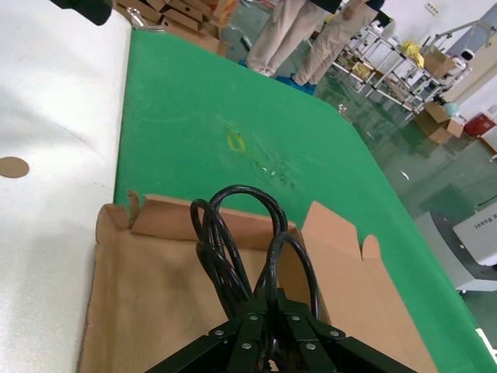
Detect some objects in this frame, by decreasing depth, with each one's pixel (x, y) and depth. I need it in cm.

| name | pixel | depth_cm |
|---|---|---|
| red box | [481, 123] | 563.6 |
| brown cardboard box | [433, 121] | 465.3 |
| yellow plastic bag | [361, 70] | 420.4 |
| brown cardboard box | [436, 62] | 419.7 |
| yellow plastic bag | [412, 50] | 385.9 |
| white machine | [467, 250] | 197.9 |
| brown cardboard box | [210, 41] | 153.1 |
| brown cardboard box | [172, 14] | 137.1 |
| brown cardboard disc | [10, 167] | 28.1 |
| open cardboard box | [152, 296] | 26.7 |

